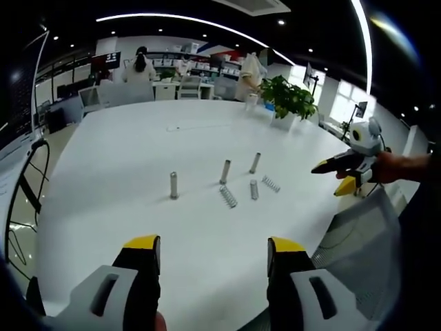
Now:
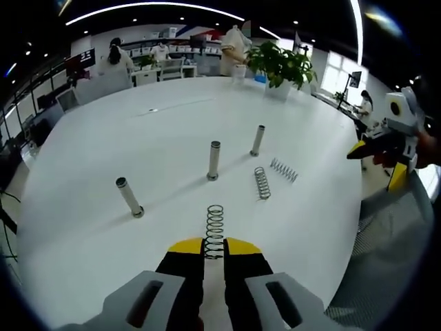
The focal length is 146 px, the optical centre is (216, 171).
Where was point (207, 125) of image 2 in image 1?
[221, 147]
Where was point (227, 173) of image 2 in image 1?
[232, 181]
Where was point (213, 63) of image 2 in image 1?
[230, 84]
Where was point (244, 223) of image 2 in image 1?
[239, 211]
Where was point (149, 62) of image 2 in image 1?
[170, 75]
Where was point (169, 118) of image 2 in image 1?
[192, 137]
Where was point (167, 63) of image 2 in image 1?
[186, 78]
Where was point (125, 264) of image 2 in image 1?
[161, 225]
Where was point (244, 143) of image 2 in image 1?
[246, 164]
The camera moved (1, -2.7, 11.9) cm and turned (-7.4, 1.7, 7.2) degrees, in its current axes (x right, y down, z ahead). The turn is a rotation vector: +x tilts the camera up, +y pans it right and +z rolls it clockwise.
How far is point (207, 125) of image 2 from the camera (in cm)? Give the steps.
Same point in image 1: (221, 147)
Lens distortion: small
With the camera's turn undone = (221, 147) rotated by (7.4, -1.7, -7.2) degrees = (212, 127)
Shift in x = 212 - 207 = 5 px, too small to triangulate
Estimated depth ~ 33.7 cm
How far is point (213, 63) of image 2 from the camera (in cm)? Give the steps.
Same point in image 1: (230, 84)
Lens distortion: too large to triangulate
Estimated depth ~ 202.4 cm
